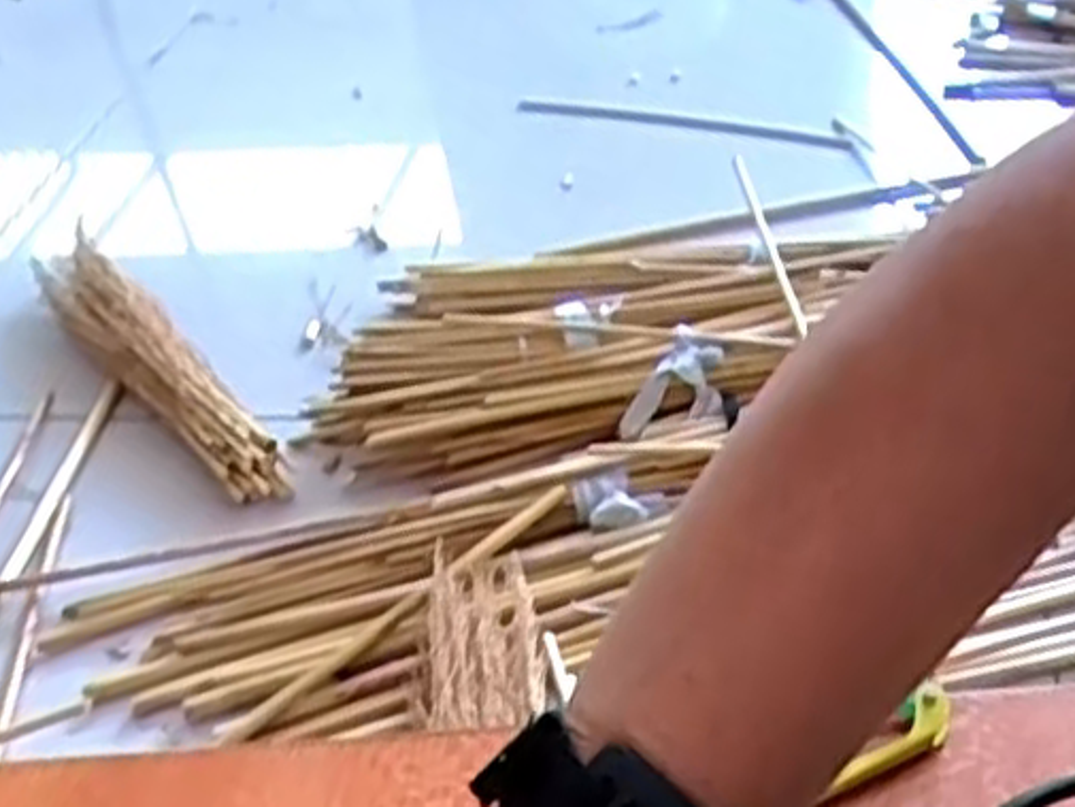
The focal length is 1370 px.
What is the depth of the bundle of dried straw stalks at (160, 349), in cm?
93.7
